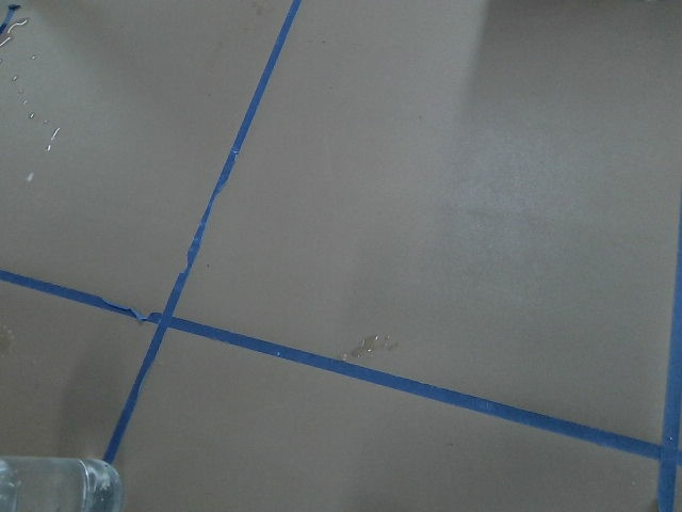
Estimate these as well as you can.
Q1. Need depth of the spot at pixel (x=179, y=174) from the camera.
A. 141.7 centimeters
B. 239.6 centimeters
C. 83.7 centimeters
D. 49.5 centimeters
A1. D.

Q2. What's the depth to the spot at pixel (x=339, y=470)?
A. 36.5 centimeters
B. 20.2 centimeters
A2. A.

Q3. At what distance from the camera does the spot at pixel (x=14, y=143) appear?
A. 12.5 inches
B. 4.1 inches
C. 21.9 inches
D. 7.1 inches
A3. C.

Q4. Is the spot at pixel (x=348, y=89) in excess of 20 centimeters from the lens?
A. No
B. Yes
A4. B.

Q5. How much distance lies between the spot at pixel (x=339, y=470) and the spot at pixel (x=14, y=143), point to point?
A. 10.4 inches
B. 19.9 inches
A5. B.

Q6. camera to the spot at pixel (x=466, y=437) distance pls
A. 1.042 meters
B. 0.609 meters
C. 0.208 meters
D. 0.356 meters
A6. D.

